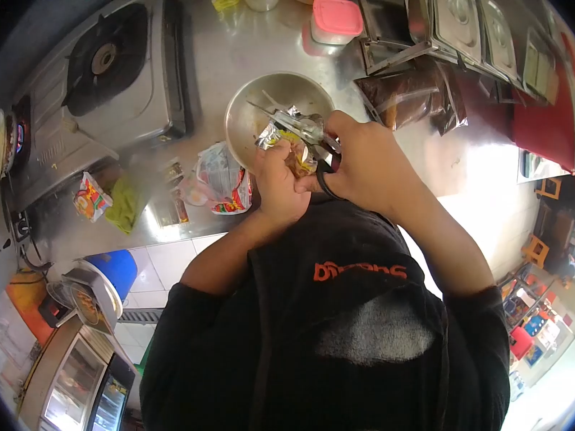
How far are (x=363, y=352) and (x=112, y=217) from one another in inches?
22.63

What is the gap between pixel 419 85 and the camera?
382 mm

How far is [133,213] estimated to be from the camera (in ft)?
1.378

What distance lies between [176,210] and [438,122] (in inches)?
26.31

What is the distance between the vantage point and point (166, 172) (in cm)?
42.6

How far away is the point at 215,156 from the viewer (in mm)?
428

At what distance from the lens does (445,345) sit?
0.474ft

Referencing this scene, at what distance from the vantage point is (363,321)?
191 mm

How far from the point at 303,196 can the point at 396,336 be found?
200mm

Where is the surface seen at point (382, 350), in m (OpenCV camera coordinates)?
(0.088, 0.125, 0.163)

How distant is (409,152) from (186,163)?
0.598 meters

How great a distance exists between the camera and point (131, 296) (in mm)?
1435

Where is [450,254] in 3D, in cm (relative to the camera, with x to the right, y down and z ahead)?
(18.8, 4.4, 20.1)

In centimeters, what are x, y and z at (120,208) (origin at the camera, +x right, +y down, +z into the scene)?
(-38.6, -2.0, 40.4)

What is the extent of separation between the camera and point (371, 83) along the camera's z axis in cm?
40.0

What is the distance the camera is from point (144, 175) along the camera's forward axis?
405mm
